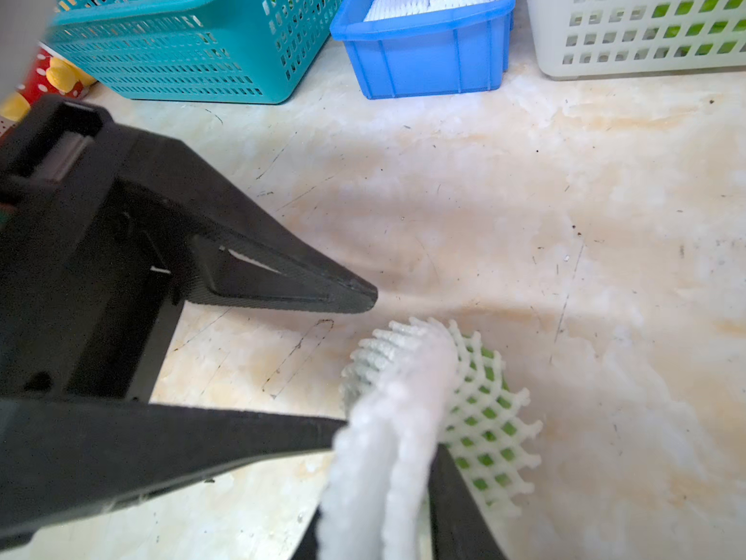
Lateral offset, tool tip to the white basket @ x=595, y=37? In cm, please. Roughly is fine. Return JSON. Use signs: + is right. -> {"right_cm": 13}
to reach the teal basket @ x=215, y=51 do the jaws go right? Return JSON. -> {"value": false}
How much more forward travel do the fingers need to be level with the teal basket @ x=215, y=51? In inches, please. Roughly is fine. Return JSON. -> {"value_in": 11}
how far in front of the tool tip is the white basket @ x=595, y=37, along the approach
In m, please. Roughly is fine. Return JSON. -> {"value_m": 0.19}
